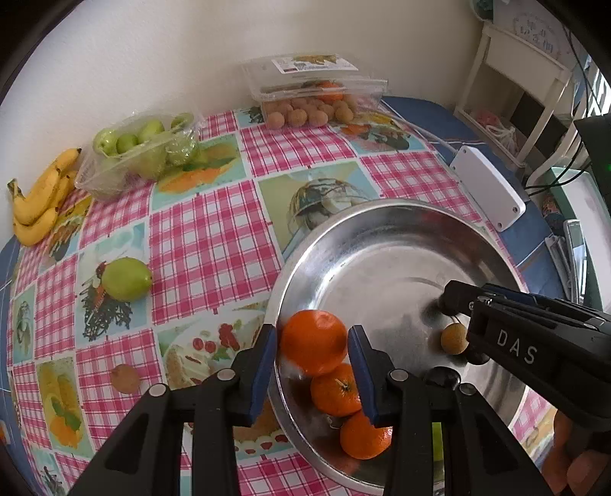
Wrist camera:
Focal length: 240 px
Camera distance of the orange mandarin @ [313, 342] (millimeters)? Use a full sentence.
Seen from the camera, the orange mandarin @ [313, 342] lies at a depth of 115 mm.
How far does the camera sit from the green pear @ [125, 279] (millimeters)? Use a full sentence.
From the viewpoint of this photo, the green pear @ [125, 279] is 150 mm away.
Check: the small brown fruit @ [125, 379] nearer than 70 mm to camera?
No.
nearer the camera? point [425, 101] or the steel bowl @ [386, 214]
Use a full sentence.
Between point [425, 101] and the steel bowl @ [386, 214], the one closer to the camera is the steel bowl @ [386, 214].
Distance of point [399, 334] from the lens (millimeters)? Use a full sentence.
The camera sees point [399, 334] at a depth of 173 mm.
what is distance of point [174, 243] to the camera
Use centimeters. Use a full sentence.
Along the camera's viewing axis, point [174, 243] is 19.9 cm out.
